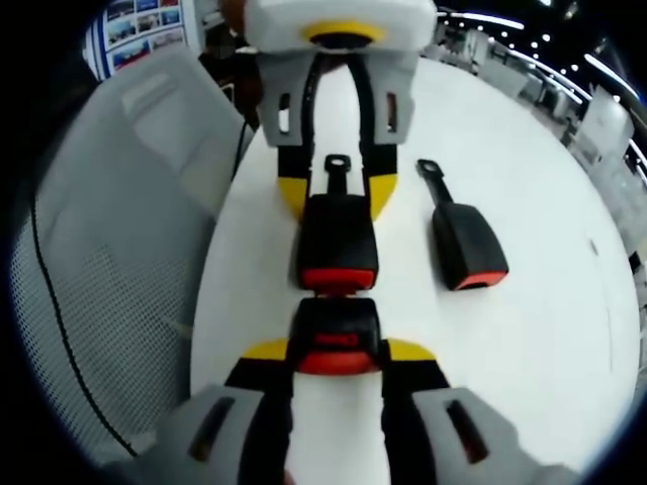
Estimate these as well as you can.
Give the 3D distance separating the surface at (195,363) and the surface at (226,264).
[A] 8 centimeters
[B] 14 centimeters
A
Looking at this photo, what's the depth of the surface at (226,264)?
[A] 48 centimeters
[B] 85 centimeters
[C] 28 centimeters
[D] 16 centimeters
D
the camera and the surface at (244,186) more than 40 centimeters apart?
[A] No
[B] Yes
A
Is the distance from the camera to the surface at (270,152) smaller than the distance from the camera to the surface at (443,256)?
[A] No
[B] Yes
A
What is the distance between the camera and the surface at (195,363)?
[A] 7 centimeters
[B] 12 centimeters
B
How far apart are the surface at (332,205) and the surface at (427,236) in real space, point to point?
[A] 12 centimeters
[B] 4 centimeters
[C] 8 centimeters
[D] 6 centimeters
C
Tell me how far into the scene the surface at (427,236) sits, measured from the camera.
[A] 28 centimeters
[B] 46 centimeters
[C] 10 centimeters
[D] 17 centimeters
D
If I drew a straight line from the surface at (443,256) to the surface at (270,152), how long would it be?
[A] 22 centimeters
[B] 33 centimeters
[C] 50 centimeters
A
